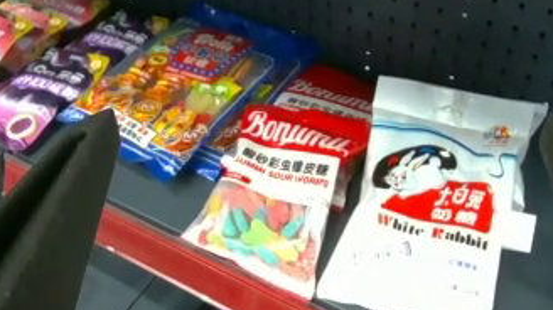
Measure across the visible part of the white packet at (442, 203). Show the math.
True size ≈ 12.0 cm
Edges: (363, 186), (509, 218)
Size in the image = √((509 - 363)² + (218 - 186)²) = 149 px
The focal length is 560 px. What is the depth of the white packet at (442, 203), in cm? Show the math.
Distance from the camera = focal length · true size / size in the image = 560 · 12.0 / 149 = 45.1 cm
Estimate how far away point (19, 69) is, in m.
0.672
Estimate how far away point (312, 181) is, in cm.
48.1
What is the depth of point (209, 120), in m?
0.557
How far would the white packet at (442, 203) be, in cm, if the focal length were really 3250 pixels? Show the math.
Distance from the camera = focal length · true size / size in the image = 3250 · 12.0 / 149 = 261.7 cm
